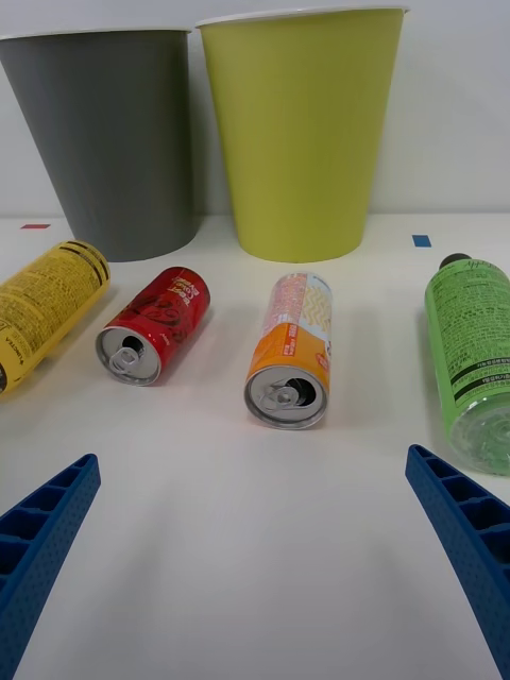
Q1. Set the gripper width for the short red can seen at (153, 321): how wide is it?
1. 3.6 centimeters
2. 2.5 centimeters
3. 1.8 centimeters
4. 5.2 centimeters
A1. 4

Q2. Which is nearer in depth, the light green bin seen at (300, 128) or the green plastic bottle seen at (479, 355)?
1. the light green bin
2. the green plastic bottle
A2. 2

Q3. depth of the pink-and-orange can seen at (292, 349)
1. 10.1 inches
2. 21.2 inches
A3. 1

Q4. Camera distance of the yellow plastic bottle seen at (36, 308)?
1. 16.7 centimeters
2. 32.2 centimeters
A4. 2

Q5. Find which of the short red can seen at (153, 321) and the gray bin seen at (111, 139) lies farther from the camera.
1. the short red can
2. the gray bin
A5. 2

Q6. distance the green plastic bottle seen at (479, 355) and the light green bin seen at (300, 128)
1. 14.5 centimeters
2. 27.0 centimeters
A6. 2

